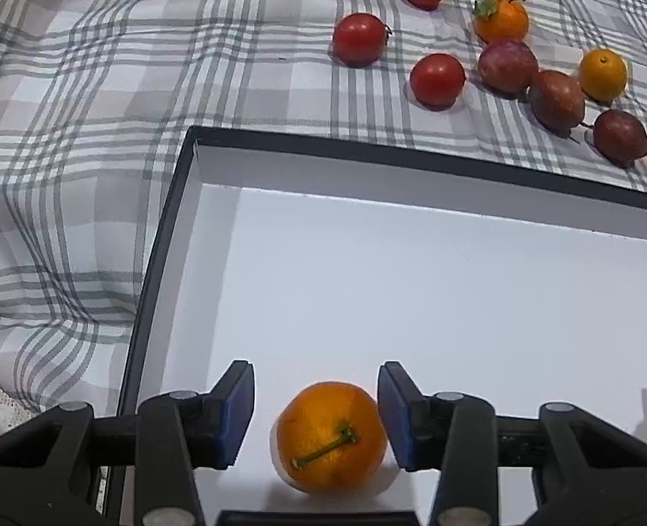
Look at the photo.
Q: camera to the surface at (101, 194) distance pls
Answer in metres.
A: 0.249 metres, roughly.
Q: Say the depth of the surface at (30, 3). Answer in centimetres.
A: Somewhere near 30.8 centimetres.
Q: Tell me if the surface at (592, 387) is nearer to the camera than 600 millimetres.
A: Yes.
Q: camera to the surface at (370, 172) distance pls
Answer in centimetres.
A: The surface at (370, 172) sits about 24.5 centimetres away.
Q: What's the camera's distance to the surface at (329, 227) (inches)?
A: The surface at (329, 227) sits about 10.0 inches away.
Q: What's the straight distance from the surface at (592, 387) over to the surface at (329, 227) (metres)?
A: About 0.162 metres apart.
